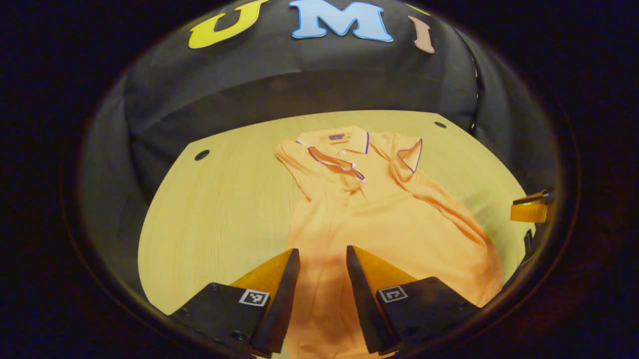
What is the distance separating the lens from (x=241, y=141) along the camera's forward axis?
0.448 metres

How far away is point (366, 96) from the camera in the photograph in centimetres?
52.9

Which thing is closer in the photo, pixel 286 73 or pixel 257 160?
pixel 257 160

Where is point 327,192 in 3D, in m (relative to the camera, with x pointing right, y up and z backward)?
(0.013, -0.018, -0.252)

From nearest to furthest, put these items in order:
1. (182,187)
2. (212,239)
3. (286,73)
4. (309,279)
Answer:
(309,279) < (212,239) < (182,187) < (286,73)

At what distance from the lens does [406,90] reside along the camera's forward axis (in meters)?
0.513

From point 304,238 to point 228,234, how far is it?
0.415 feet

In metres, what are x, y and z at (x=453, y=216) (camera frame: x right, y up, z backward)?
(0.218, -0.063, -0.188)

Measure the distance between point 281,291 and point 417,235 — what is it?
195 millimetres

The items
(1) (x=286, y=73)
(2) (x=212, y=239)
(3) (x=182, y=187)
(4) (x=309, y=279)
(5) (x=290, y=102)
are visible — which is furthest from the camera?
(5) (x=290, y=102)

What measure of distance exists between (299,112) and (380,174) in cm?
42.9

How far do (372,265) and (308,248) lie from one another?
0.338 feet

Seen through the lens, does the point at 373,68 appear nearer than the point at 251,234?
No

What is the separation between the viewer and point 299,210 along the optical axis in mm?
233

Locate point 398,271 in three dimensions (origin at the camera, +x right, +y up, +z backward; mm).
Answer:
(56, -72, -87)

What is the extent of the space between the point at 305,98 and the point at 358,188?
45.4cm

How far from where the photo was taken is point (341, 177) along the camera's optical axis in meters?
0.276

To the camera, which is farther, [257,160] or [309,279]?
[257,160]

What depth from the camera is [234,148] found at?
42.3cm

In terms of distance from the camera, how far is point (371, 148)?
354 millimetres

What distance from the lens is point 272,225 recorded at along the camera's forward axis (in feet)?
0.739

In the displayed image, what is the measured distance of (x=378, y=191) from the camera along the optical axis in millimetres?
255

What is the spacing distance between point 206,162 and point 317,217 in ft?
1.282
